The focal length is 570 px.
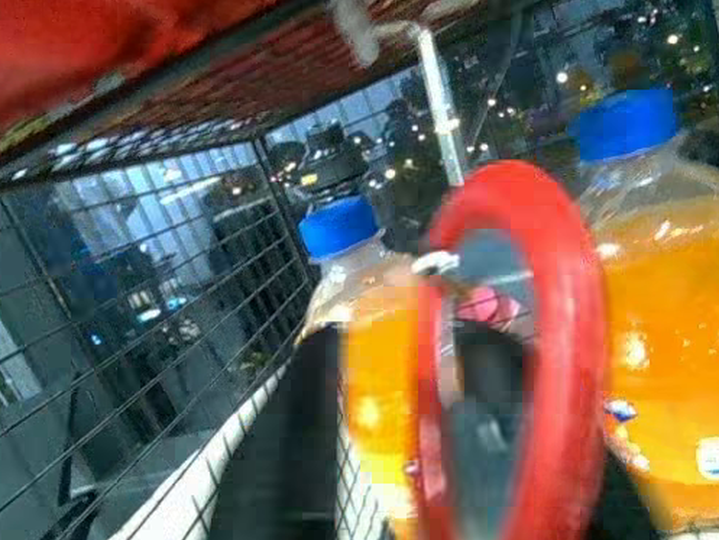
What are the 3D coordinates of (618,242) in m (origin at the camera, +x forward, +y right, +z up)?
(0.179, 0.081, 0.009)

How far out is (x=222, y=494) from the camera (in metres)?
0.065

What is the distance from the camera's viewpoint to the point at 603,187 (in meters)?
0.185

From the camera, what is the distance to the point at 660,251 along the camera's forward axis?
170 millimetres

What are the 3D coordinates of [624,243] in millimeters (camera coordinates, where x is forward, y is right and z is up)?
(177, 82, 8)

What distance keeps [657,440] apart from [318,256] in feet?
0.452

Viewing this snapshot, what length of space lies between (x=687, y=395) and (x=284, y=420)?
0.160m

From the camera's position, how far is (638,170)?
17.7 centimetres

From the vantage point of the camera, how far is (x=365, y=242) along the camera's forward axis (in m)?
0.213

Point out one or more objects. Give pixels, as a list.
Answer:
- red bottle opener [522, 387]

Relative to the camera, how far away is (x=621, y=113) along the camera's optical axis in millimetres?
176

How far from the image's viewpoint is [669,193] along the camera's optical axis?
0.562ft

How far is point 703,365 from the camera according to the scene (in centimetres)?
17.6
